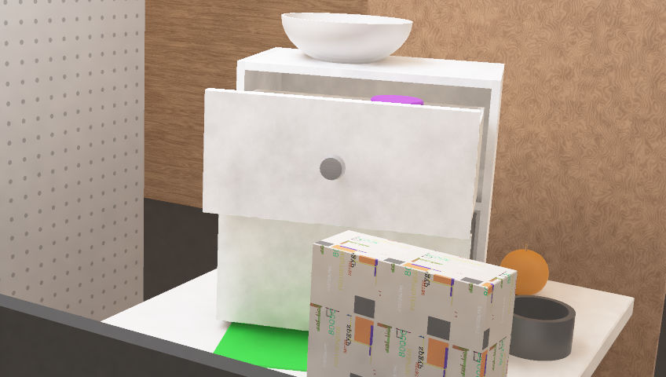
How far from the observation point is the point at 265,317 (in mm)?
1161

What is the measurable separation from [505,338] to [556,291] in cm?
57.2

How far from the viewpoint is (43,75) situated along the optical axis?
1494 millimetres

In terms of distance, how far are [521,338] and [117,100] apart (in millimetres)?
854

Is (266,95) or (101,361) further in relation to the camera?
(266,95)

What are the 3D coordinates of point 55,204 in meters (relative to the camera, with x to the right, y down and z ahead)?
(-0.447, 0.026, 1.562)

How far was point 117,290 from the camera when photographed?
5.705 ft

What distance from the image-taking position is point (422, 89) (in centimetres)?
137.0

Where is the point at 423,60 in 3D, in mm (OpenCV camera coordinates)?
(124, -175, 1327)

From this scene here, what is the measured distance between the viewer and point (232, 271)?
1.16 meters

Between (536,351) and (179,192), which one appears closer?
(536,351)

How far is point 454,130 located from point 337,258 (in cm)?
22.8

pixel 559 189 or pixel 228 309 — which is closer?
pixel 228 309

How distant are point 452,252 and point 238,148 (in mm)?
269

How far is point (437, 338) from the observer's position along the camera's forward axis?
81.1 centimetres

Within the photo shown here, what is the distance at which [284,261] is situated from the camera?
44.87 inches

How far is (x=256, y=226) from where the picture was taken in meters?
1.14
